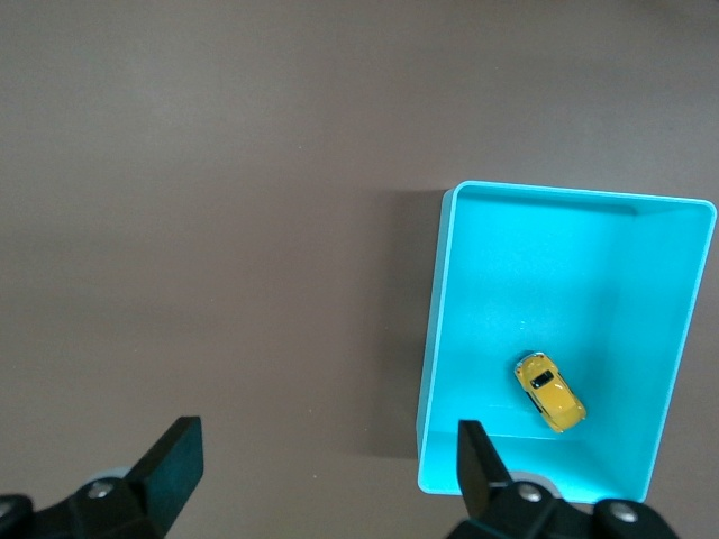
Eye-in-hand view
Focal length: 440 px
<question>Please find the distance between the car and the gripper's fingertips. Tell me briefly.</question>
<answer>The straight-line distance between the gripper tips and the car is 421 mm.</answer>
